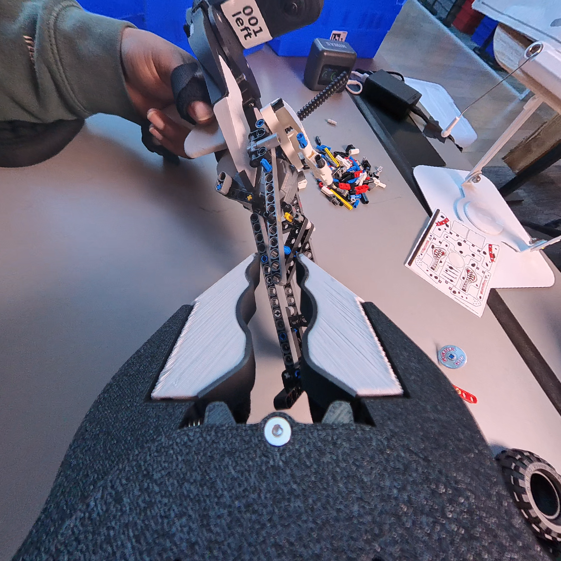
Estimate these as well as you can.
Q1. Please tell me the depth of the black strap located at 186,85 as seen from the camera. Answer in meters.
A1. The black strap located at 186,85 is at a depth of 0.175 meters.

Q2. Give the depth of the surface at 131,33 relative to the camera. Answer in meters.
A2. From where the picture was taken, the surface at 131,33 is about 0.201 meters away.

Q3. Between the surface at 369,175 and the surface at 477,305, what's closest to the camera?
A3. For the surface at 369,175 versus the surface at 477,305, closer to the camera is the surface at 477,305.

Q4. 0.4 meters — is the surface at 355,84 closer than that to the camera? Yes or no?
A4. No.

